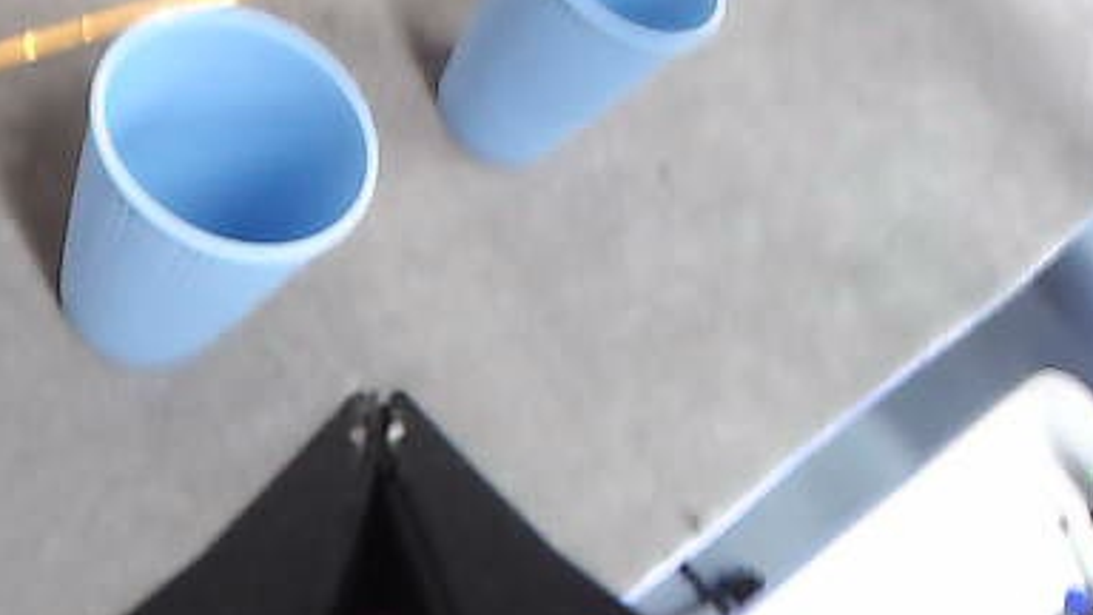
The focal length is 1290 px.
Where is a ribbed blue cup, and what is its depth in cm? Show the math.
Pixel: (226, 172)
Edge pixels: (196, 350), (253, 13)
Span in pixels = √((253 − 196)² + (350 − 13)²) = 342 px
Physical span ≈ 10.9 cm
Depth = focal length × physical span / span in pixels = 1290 × 10.9 / 342 = 41.1 cm
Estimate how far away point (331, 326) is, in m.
0.464
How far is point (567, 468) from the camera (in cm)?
47.3
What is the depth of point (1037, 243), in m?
0.654
